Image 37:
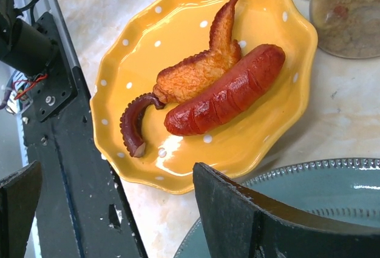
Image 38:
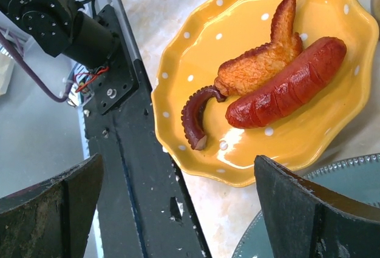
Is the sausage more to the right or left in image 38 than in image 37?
Right.
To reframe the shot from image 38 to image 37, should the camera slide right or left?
Right.
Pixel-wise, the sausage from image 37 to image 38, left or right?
Right.
